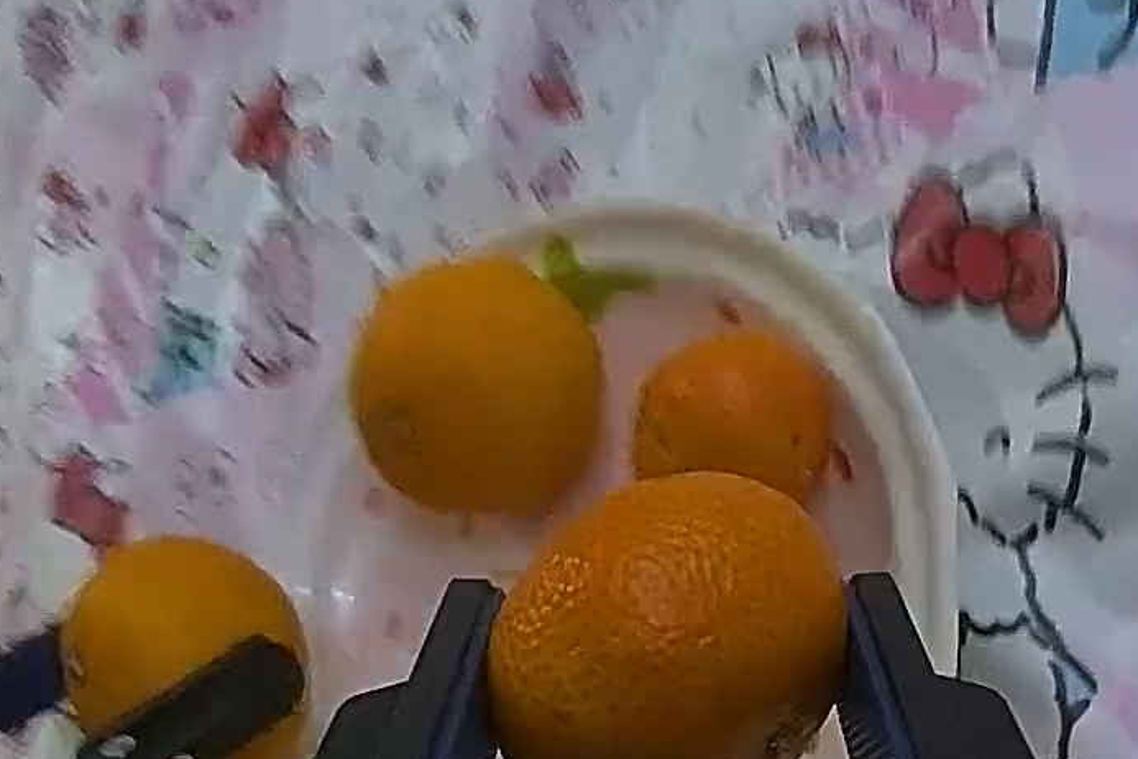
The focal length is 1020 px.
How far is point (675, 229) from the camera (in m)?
0.24
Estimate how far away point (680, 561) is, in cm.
10.6
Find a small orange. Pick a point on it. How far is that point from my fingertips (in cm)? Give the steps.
Where the fingertips would meet: pixel (679, 629), depth ≈ 12.9 cm
Small orange: pixel (733, 401), depth ≈ 20.4 cm
Forward = object depth − fingertip depth = 20.4 − 12.9 = 7.5 cm
Right of the fingertips ≈ 1.1 cm
Down from the fingertips ≈ -2.6 cm
Straight-line distance = √(forward² + right² + down²) = √(7.5² + 1.1² + (-2.6)²) = 8.0 cm
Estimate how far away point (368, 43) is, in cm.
32.7
